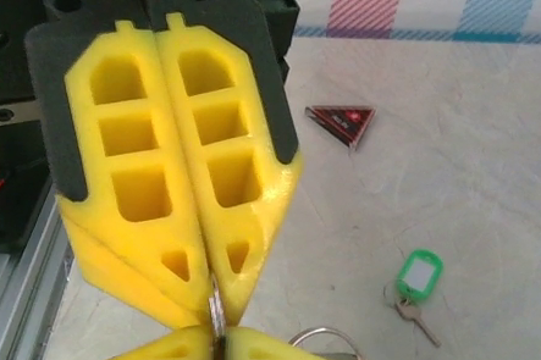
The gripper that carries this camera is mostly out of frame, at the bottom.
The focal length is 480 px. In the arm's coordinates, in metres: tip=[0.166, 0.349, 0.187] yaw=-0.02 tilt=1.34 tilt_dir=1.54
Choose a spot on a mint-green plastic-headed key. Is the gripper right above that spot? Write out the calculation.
Mint-green plastic-headed key: pixel (423, 267)
Spot straight below the gripper: (220, 353)
Offset right in the picture ≈ 0.147 m
Offset up in the picture ≈ 0.160 m
Picture right, in the arm's axes = (cos(yaw), sin(yaw)) = (cos(-0.02), sin(-0.02)) = (1.000, -0.020)
Picture up, in the arm's axes = (-sin(yaw), cos(yaw)) = (0.020, 1.000)
Move = offset right × picture right + offset up × picture up = 0.147 × (1.000, -0.020) + 0.160 × (0.020, 1.000) = (0.150, 0.157) m
Target = tip + move = (0.166, 0.349) + (0.150, 0.157) = (0.316, 0.506) m
Length of the move = √(0.150² + 0.157²) = 0.217 m
Lined up (within 0.02 m)? 0.217 ≥ 0.02, so no
